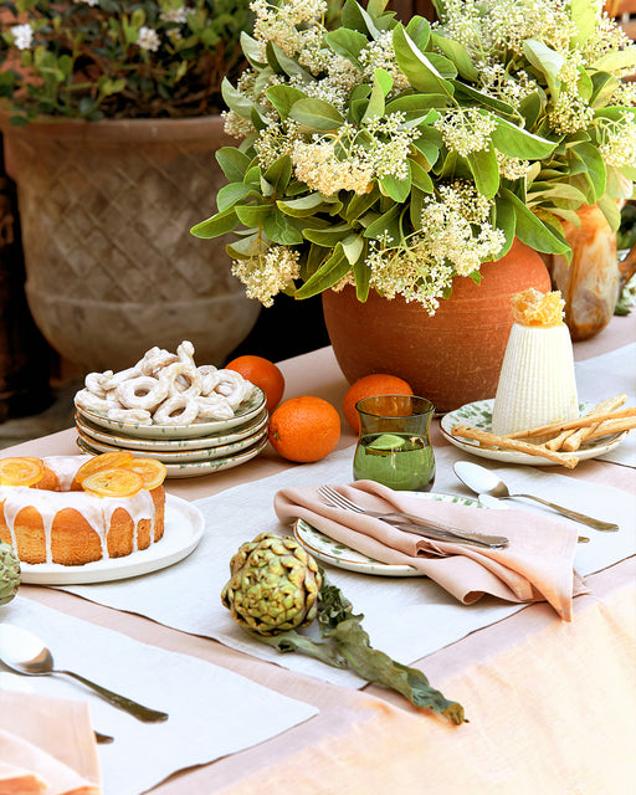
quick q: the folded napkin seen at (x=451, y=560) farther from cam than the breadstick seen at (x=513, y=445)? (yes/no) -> No
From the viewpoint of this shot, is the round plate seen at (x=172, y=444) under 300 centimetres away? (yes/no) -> Yes
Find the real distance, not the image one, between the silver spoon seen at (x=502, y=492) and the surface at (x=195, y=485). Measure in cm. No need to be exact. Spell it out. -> Thirty-two centimetres
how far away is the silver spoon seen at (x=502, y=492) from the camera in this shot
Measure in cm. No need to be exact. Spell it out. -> One hundred fifty-three centimetres
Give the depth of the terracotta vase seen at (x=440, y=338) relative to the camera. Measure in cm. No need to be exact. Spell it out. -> One hundred seventy-four centimetres
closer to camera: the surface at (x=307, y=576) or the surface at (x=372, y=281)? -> The surface at (x=307, y=576)
